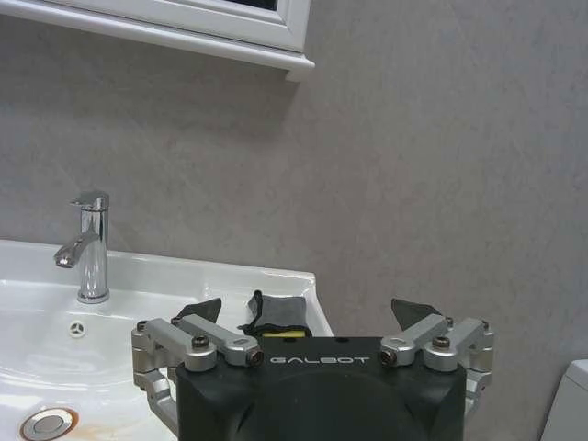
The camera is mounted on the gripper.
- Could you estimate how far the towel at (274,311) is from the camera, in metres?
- around 0.598 m
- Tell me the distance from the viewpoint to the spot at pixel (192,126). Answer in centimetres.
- around 65.7 cm
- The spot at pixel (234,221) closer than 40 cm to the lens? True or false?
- false
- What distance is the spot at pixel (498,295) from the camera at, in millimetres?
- around 823 mm
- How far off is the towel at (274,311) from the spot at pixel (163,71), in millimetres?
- around 464 mm
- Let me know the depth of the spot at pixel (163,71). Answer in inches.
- around 24.8 in
